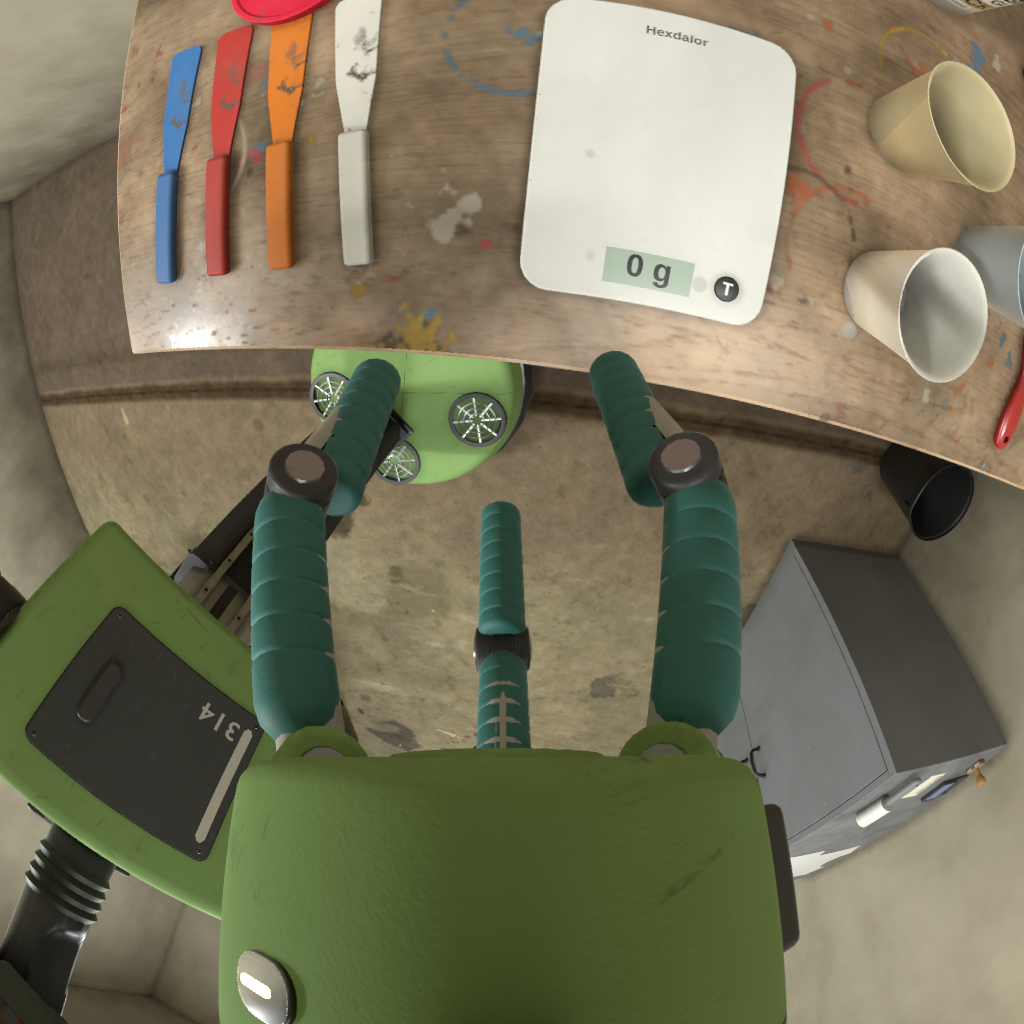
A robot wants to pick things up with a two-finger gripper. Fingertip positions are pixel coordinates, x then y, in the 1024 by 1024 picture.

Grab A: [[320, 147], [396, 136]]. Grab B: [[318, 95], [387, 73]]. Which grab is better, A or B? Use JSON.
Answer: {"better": "A", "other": "slips"}

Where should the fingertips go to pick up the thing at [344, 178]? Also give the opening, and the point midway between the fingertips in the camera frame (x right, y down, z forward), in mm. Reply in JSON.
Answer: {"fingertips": [[331, 169], [384, 160]], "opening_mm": 42, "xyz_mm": [-110, -247, 249]}

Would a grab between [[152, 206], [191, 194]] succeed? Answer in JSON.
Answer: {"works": true}

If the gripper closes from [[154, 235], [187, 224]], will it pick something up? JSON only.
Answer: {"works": true}

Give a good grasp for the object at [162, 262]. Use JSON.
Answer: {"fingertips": [[152, 229], [188, 227]]}

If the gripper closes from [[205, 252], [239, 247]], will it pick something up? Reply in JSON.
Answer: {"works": true}

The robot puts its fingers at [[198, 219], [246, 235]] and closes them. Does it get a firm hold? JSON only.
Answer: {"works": true}

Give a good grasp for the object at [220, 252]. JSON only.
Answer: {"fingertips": [[196, 220], [247, 221]]}

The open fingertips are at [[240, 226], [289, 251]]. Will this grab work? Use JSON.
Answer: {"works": false, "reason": "finger_hits_object"}

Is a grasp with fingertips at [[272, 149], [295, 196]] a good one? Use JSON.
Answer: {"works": false, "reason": "finger_hits_object"}

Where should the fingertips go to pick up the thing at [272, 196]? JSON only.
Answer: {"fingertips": [[261, 205], [306, 196]]}

